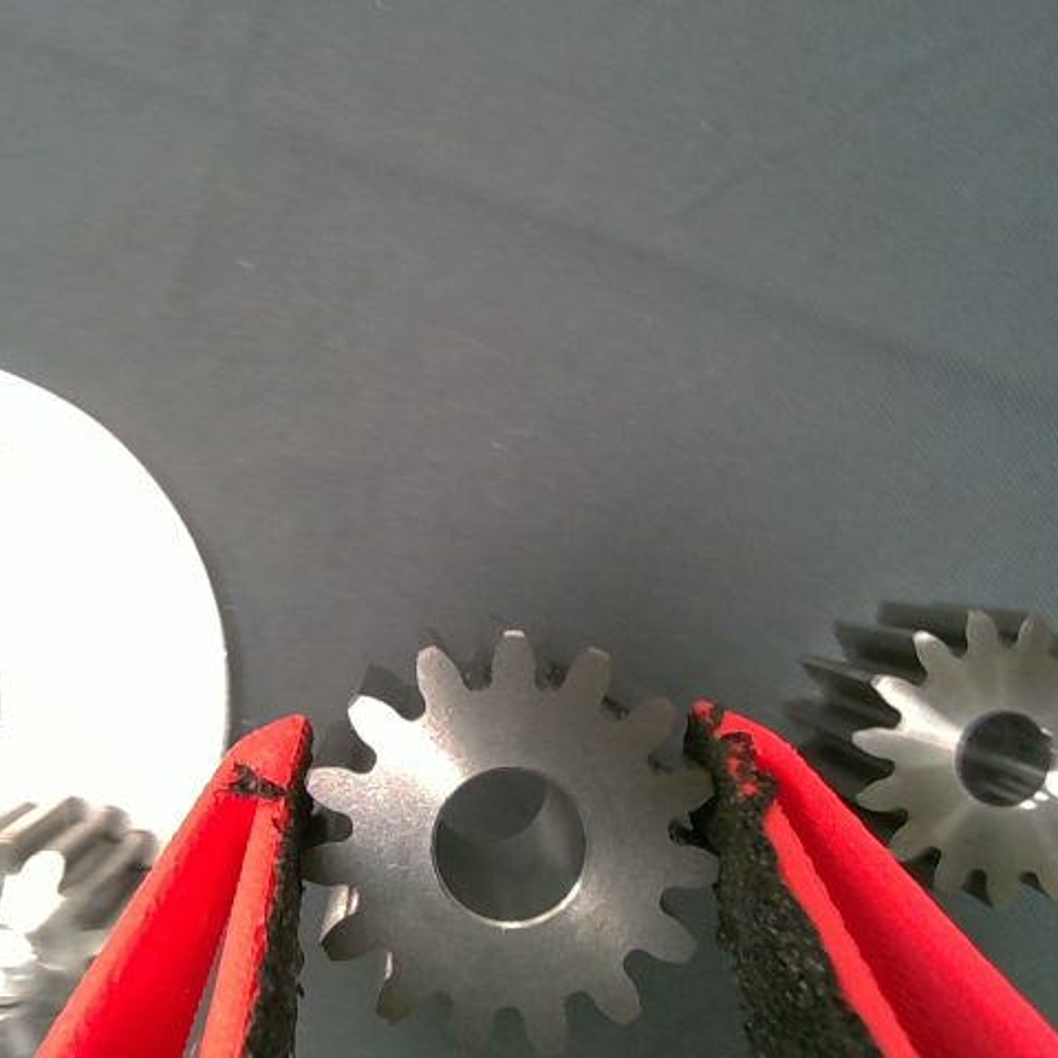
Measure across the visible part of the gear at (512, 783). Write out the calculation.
Real span ≈ 3.5 cm
Opposite edges: (507, 1007), (517, 632)
Span in pixels = √((517 − 507)² + (1007 − 632)²) = 375 px
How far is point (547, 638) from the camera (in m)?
0.17
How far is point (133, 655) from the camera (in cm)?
15.9
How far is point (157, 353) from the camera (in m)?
0.17
